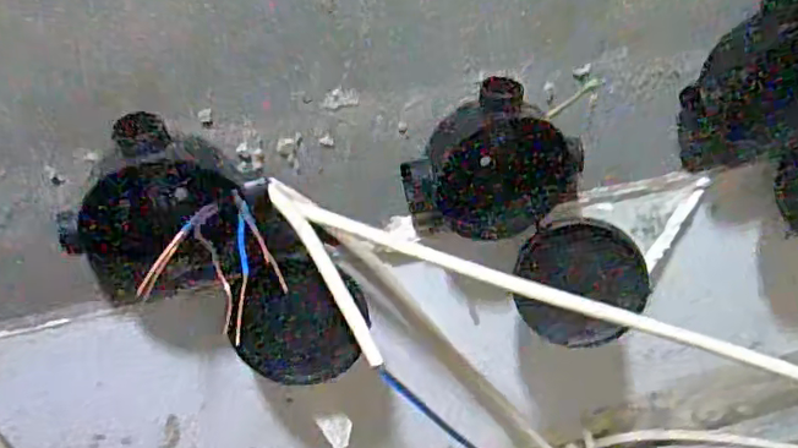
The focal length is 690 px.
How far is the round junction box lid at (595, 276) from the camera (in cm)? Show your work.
Opposite edges: (513, 272), (649, 272)
True span ~ 8.9 cm
Apparent span = 649 - 513 = 136 px
Distance = focal length * true span / apparent span = 690 * 8.9 / 136 = 45.2 cm
